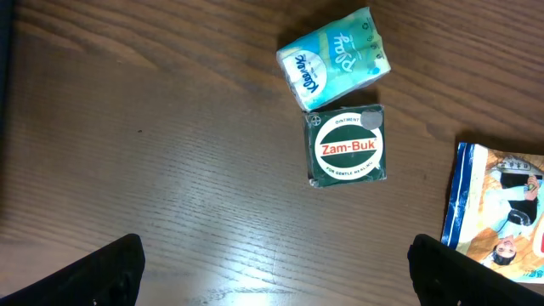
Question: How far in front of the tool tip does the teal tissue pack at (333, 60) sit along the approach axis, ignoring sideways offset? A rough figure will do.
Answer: 141 mm.

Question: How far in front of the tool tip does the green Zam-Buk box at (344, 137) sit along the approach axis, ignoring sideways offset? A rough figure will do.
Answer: 136 mm.

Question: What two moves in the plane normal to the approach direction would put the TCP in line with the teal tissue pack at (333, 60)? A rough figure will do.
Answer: Right 44 mm, up 44 mm.

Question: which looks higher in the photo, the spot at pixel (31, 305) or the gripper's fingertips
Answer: The gripper's fingertips.

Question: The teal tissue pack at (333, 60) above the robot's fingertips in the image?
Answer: Yes.

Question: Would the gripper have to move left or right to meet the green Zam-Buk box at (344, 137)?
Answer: Right.

